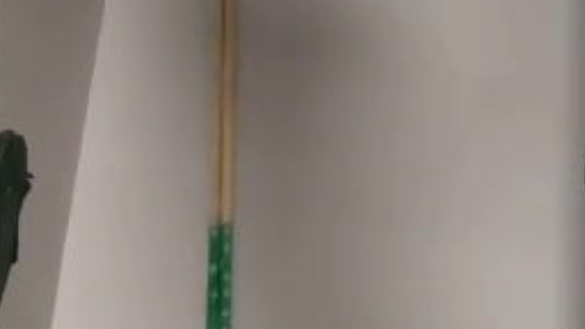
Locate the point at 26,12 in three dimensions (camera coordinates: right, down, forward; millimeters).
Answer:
(-130, -74, 363)

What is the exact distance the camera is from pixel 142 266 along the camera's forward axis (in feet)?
1.45

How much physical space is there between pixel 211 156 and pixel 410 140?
119mm

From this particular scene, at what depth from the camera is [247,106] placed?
1.504 ft

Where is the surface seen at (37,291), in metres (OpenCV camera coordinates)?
(-0.142, 0.070, 0.411)

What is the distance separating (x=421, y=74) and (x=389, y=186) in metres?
0.07

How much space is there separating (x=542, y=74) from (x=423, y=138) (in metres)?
0.08

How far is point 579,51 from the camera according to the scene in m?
0.46

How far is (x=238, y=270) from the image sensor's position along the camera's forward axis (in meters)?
0.44

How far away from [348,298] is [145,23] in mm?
208

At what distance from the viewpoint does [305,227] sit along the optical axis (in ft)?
1.46

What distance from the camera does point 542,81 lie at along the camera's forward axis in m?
0.45

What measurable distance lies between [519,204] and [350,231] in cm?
9.8

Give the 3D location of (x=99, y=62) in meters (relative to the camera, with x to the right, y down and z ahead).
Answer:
(-0.120, -0.063, 0.461)

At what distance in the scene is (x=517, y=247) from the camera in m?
0.43

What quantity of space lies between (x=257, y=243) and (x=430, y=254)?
0.10m

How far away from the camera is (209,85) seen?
0.46 meters

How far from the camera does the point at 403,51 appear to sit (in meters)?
0.46
